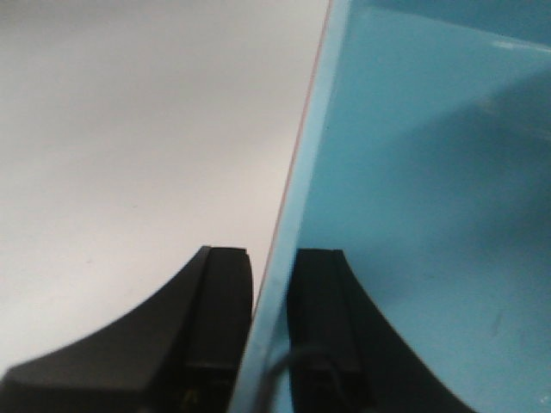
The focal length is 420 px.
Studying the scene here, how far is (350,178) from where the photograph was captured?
0.581 feet

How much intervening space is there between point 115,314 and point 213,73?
232mm

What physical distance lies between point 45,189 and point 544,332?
0.354 metres

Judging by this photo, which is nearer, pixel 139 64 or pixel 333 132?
pixel 333 132

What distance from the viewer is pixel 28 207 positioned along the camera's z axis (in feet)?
1.152

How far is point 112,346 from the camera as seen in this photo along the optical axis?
67 millimetres

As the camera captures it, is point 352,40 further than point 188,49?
No

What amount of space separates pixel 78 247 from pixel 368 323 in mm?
308

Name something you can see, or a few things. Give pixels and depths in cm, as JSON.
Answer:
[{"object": "blue box", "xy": [414, 171], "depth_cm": 17.8}]

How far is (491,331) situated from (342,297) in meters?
0.114

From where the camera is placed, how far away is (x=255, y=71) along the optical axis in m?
0.415

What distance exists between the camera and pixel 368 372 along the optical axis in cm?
6.9

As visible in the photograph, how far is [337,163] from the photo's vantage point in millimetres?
180

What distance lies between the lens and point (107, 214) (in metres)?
0.352

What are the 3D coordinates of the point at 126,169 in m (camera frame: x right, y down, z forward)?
(-0.119, -0.016, 0.368)

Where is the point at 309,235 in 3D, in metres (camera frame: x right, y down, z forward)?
(0.019, 0.020, 0.178)

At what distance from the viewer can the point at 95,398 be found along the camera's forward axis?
5.1 cm

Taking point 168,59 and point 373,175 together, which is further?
point 168,59
